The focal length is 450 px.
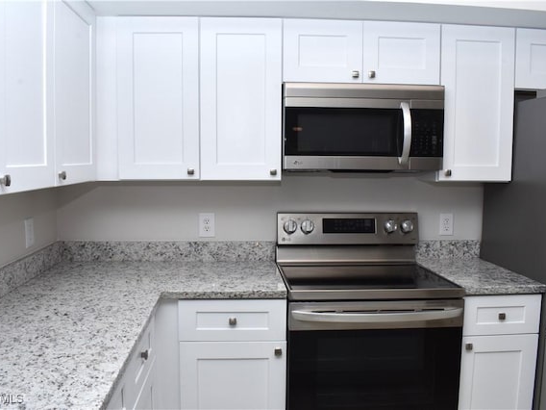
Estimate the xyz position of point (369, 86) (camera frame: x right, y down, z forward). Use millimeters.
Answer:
(426, -524, 1992)

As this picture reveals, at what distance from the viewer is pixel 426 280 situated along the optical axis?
2.03 m

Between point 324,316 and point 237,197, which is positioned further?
point 237,197

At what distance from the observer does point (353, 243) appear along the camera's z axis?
2307 mm

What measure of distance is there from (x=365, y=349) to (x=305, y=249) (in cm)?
61

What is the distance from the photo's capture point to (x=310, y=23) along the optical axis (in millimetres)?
1984

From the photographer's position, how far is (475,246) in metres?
2.44

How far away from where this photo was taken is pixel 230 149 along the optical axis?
2.00 metres

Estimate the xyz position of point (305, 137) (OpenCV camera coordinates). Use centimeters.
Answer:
(14, -30, 199)

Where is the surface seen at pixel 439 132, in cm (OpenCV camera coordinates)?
(75, -33, 204)

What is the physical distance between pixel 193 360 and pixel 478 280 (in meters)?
1.28

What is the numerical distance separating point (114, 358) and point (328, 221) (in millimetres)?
1378

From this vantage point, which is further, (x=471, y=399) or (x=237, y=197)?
(x=237, y=197)

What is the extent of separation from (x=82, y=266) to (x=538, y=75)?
2.35m

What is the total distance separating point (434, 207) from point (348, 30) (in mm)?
1039

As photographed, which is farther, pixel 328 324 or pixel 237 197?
pixel 237 197

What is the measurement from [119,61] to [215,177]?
65cm

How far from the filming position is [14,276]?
1741 millimetres

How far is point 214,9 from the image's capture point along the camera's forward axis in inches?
74.1

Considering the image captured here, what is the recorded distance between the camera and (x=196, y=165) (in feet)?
6.53

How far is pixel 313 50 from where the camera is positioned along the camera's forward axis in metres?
1.99
